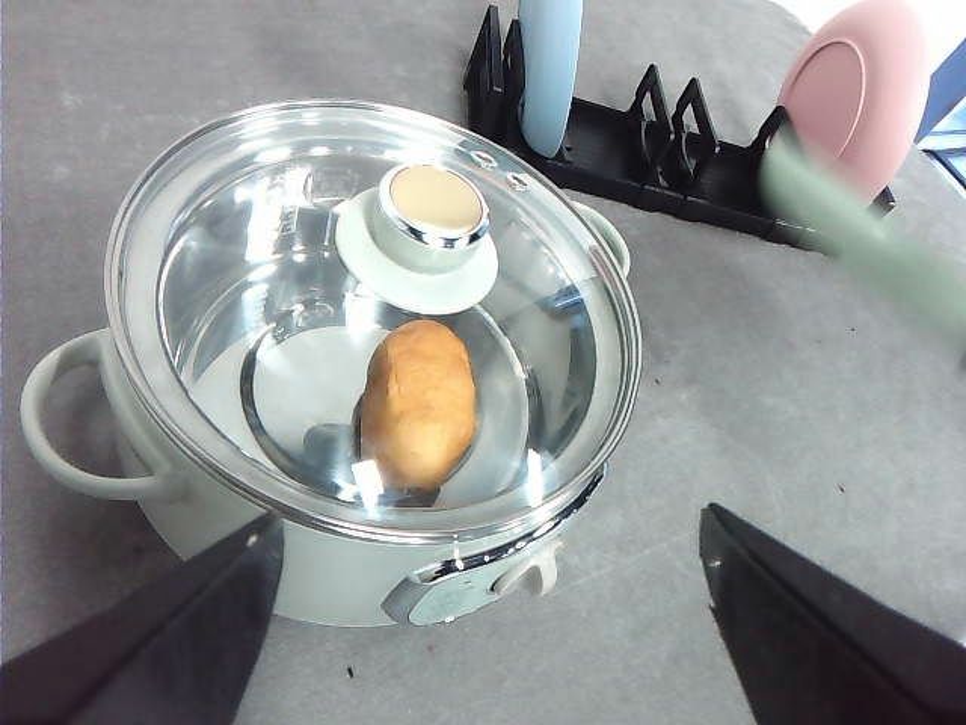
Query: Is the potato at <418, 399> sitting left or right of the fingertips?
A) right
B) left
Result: B) left
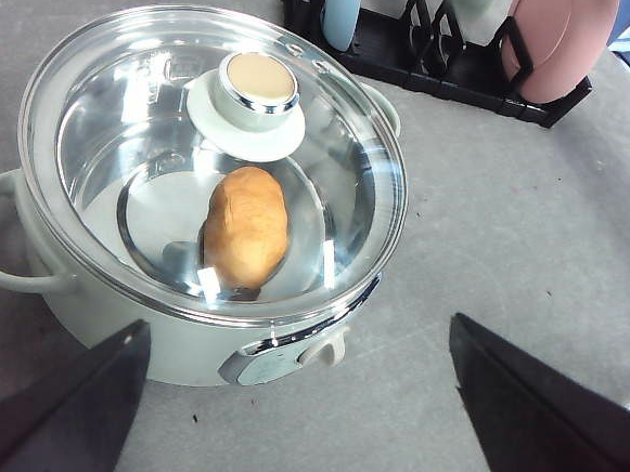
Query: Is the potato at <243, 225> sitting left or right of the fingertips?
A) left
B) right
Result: A) left
